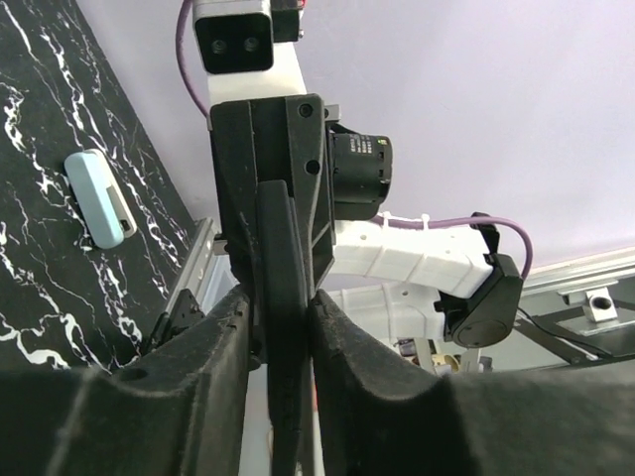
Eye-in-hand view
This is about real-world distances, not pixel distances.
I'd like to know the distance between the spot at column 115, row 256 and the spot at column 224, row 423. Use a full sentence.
A straight line from the spot at column 115, row 256 to the spot at column 224, row 423 would be 44.5 cm long.

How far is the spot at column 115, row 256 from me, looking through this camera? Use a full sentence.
The distance between the lens and the spot at column 115, row 256 is 47.9 cm.

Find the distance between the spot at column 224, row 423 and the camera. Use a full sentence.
The z-distance from the camera to the spot at column 224, row 423 is 9.0 cm.

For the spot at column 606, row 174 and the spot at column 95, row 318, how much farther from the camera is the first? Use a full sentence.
Measured from the camera, the spot at column 606, row 174 sits behind the spot at column 95, row 318 by 30.5 cm.

